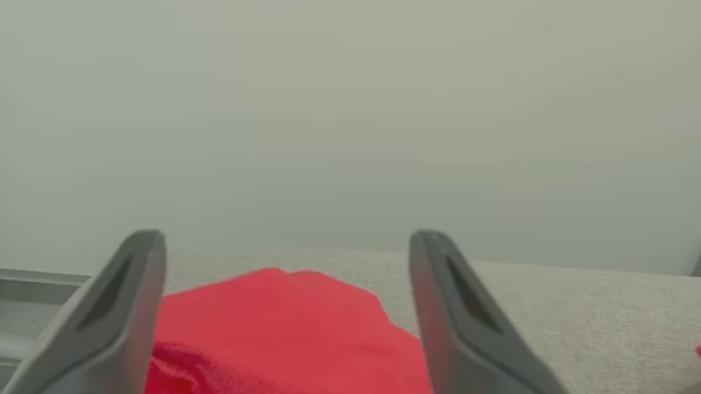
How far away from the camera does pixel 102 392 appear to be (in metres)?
0.073

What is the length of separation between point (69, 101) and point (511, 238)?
53.8cm

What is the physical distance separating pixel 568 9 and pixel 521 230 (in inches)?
9.88

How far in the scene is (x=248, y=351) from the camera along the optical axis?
0.242 m

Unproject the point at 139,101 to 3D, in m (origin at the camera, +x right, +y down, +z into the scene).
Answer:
(-0.239, -0.110, 0.674)

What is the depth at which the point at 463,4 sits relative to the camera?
61.1cm

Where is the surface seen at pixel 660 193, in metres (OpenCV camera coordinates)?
(0.326, -0.004, 0.706)

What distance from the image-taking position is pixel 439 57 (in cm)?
63.8

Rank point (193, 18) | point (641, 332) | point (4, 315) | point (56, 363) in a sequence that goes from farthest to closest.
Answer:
point (4, 315), point (193, 18), point (641, 332), point (56, 363)

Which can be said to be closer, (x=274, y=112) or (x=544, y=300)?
(x=544, y=300)

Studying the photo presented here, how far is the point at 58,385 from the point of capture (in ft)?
0.226

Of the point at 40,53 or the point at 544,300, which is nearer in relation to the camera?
the point at 544,300

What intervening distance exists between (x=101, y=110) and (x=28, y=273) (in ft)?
1.001

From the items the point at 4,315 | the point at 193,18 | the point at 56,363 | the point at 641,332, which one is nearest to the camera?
the point at 56,363

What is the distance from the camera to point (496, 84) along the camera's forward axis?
65.1cm

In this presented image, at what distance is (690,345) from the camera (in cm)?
38.9

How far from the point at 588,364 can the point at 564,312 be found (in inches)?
1.93

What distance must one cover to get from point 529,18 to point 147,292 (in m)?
0.590

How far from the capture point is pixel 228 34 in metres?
0.632

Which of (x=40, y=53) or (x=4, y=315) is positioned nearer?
(x=40, y=53)

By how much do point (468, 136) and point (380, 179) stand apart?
0.106 metres

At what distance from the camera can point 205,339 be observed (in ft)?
0.792

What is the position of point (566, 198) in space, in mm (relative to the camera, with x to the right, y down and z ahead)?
(234, 2, 715)
